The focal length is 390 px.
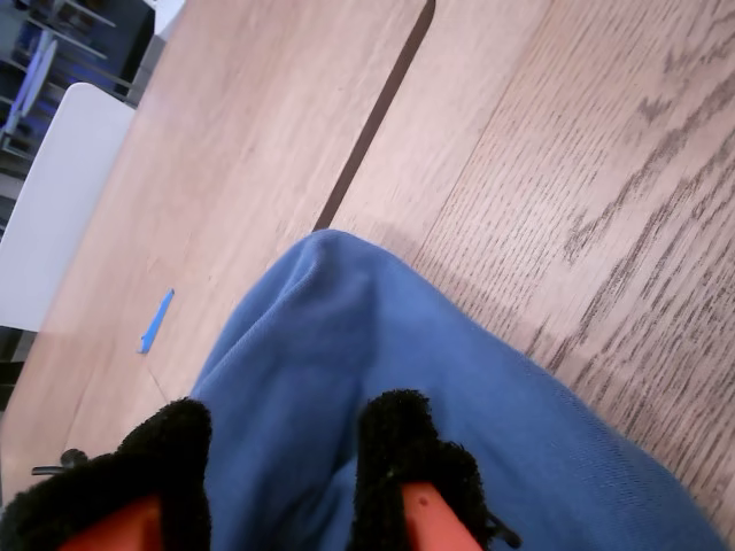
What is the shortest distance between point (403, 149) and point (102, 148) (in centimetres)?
59.3

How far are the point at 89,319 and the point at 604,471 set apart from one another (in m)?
0.560

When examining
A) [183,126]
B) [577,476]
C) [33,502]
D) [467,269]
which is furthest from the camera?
[183,126]

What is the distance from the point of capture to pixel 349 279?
0.183 meters

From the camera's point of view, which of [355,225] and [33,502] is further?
[355,225]

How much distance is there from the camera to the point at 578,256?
14.9 centimetres

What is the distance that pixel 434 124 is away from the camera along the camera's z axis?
0.700 ft

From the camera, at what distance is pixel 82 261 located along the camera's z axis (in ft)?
1.965

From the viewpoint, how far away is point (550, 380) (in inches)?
5.19

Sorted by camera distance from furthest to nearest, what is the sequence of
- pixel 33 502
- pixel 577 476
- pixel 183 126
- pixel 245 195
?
1. pixel 183 126
2. pixel 245 195
3. pixel 577 476
4. pixel 33 502

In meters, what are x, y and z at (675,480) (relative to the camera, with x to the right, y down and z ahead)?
(0.099, 0.060, 0.111)

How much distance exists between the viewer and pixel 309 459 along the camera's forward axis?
16.2 centimetres

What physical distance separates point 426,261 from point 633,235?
0.082m

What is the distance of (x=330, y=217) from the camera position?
0.818ft

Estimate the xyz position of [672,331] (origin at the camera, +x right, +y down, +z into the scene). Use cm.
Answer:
(10.9, 1.8, 12.5)

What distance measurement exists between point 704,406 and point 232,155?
353 millimetres

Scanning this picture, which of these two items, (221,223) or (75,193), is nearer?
(221,223)

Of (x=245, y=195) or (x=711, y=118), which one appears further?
(x=245, y=195)

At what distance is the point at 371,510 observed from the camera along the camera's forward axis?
77mm

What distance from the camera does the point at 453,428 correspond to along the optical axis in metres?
0.151

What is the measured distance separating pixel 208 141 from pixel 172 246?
0.114m

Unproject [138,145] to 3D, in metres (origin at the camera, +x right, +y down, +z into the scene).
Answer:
(-0.288, -0.189, 0.569)
